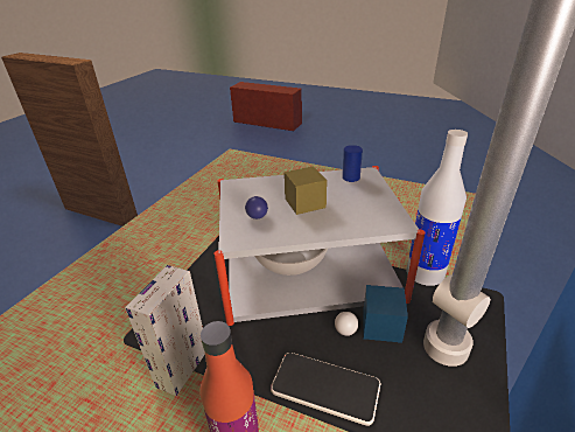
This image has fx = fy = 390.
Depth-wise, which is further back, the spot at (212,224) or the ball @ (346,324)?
the spot at (212,224)
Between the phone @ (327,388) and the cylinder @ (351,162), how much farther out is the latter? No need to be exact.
approx. 0.18 meters
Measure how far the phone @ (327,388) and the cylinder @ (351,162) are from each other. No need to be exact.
approx. 0.41 meters
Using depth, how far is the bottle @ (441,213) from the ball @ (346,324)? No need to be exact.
approx. 0.25 meters
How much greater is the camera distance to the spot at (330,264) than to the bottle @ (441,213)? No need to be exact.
approx. 0.13 meters
